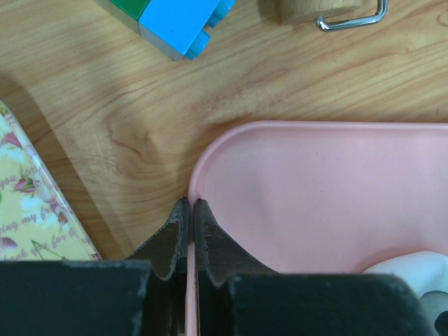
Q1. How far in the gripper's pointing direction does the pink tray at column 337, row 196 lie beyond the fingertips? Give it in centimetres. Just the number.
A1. 0.8

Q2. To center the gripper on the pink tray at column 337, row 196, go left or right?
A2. right

